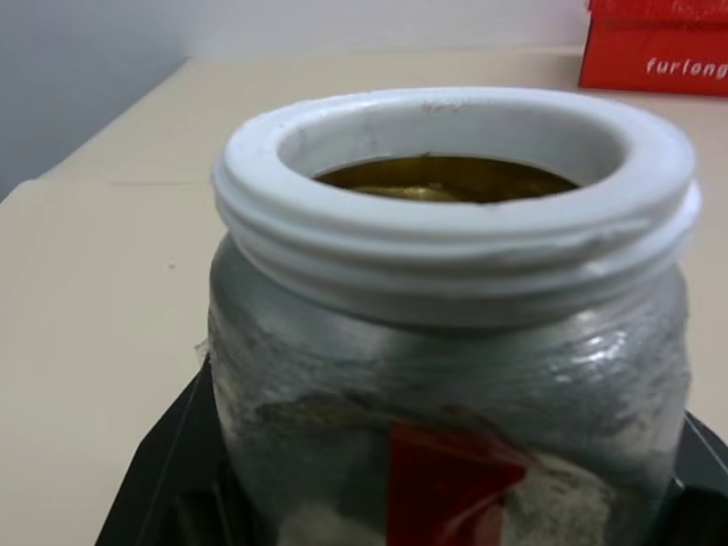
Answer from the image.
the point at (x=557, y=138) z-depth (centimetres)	6.6
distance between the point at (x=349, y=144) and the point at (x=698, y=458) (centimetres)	6.0
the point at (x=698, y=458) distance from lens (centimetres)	6.5
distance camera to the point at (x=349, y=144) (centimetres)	6.9
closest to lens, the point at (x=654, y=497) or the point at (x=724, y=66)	point at (x=654, y=497)
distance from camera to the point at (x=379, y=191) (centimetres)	7.2
